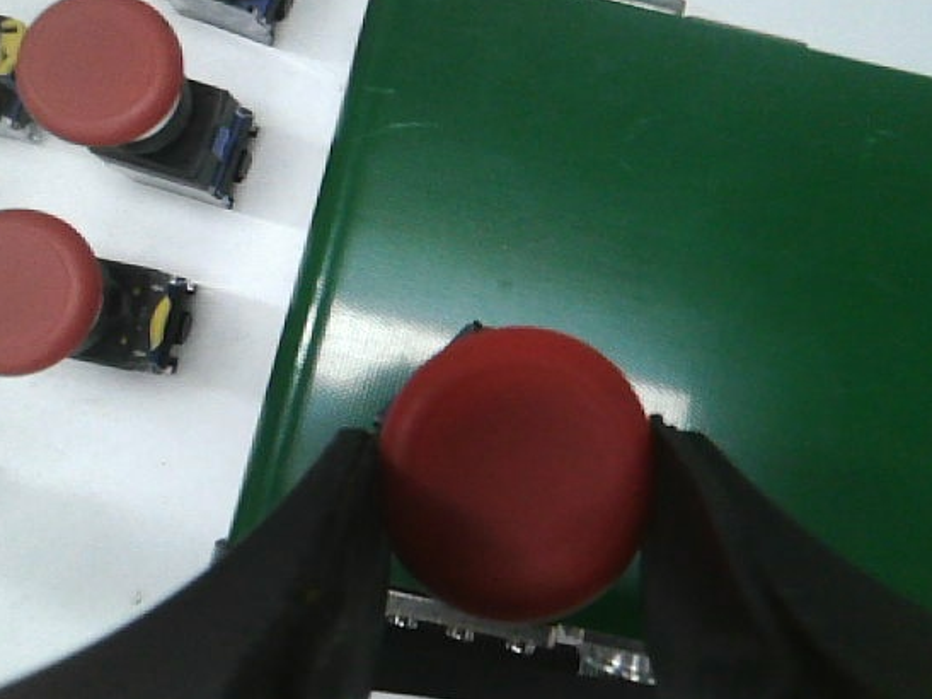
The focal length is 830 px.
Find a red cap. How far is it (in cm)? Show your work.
Location: (31, 268)
Edges: (34, 212), (34, 370)
Apparent span = 370 - 212 = 158 px
Actual span ~ 3.6 cm
Distance from the camera = focal length * actual span / apparent span = 830 * 3.6 / 158 = 18.9 cm
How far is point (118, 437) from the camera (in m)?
0.260
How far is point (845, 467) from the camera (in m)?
0.200
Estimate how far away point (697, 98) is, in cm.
21.0
